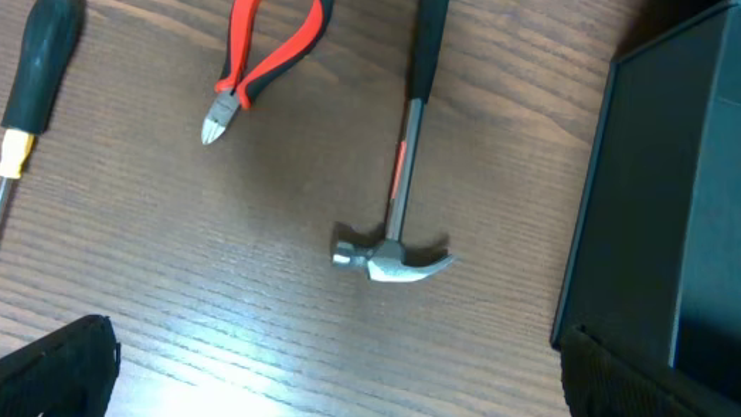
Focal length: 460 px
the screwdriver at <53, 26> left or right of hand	Left
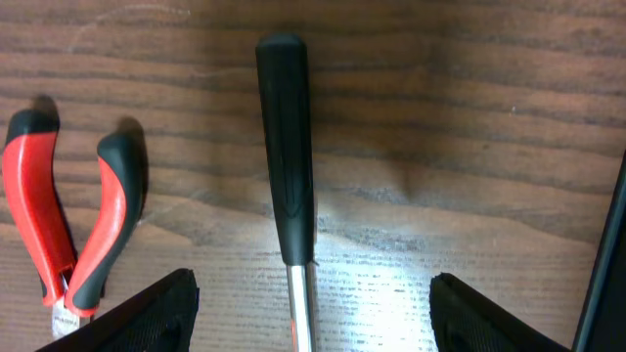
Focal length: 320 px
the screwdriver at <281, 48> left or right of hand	Left
